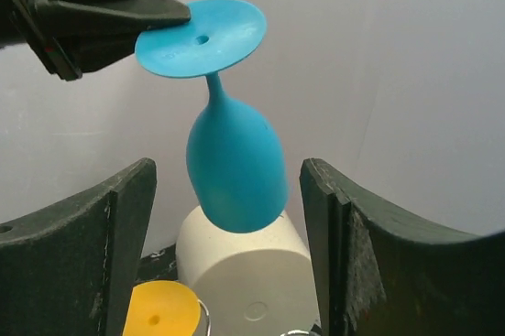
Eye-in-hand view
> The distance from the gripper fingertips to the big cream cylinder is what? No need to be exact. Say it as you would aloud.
Eighteen inches.
